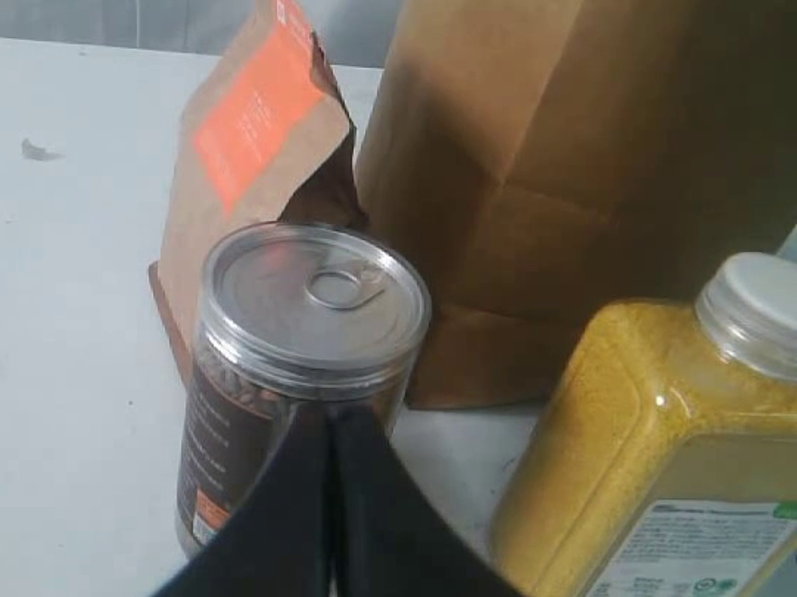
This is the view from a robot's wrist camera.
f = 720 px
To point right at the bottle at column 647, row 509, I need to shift 9.6 cm to the right and 7.5 cm down.
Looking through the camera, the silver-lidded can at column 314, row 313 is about 22.1 cm away.
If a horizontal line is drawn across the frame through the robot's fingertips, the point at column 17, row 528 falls below it.
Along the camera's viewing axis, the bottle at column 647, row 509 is 22.0 cm out.
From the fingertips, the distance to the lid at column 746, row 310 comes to 14.5 cm.
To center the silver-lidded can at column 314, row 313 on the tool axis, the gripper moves 0.4 cm to the left and 2.0 cm down.
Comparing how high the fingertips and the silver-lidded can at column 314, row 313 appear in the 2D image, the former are lower.
